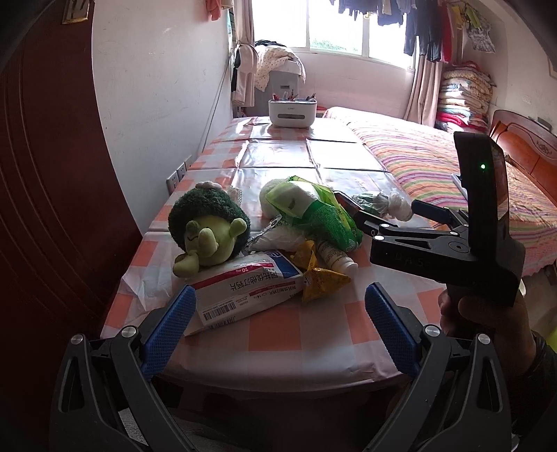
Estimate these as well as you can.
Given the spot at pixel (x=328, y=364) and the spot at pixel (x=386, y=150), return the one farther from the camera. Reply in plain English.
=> The spot at pixel (x=386, y=150), I'd say.
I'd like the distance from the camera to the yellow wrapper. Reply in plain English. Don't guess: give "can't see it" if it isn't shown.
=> 23.2 cm, roughly.
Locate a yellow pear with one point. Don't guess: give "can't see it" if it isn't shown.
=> can't see it
